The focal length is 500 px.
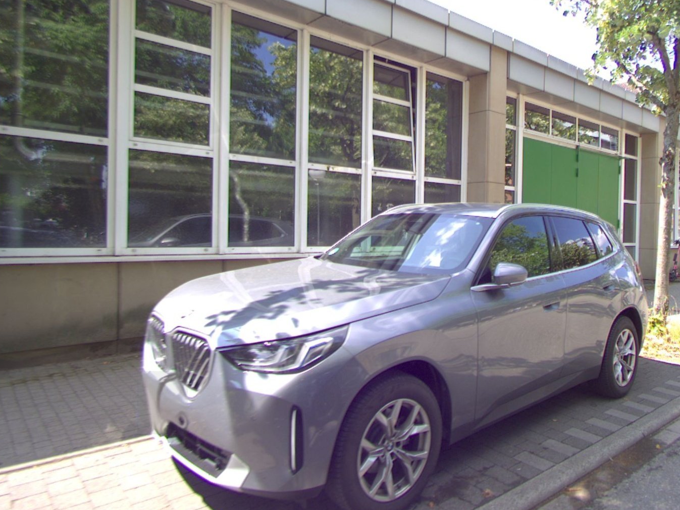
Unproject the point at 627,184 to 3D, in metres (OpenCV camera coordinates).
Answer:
(7.75, -1.83, 12.89)

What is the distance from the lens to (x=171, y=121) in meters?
6.40

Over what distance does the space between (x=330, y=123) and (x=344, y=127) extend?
0.95 feet

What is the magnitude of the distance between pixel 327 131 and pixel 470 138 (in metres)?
2.88

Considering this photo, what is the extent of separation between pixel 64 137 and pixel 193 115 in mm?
1549

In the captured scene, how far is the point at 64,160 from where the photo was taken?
5397 mm

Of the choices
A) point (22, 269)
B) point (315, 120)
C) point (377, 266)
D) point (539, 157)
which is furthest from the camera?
point (539, 157)

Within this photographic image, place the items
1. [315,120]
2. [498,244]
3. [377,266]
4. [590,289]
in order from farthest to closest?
[315,120] → [590,289] → [377,266] → [498,244]

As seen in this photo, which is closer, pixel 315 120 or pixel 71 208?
pixel 71 208

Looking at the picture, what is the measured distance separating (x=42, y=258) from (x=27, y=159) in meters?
1.01

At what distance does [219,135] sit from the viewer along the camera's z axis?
6359mm

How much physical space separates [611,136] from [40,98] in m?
14.6

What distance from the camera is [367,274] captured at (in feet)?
10.4

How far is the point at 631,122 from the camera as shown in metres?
12.6

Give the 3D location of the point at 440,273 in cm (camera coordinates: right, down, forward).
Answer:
(64, 11, 312)

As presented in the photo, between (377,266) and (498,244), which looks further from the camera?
(377,266)

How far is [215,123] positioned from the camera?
6317mm

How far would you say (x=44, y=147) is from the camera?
17.8 feet

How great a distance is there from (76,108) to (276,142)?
333 centimetres

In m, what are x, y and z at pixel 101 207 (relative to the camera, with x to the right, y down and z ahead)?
(-2.57, -0.50, 5.62)

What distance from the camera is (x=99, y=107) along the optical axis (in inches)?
225

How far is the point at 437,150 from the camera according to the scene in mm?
9168
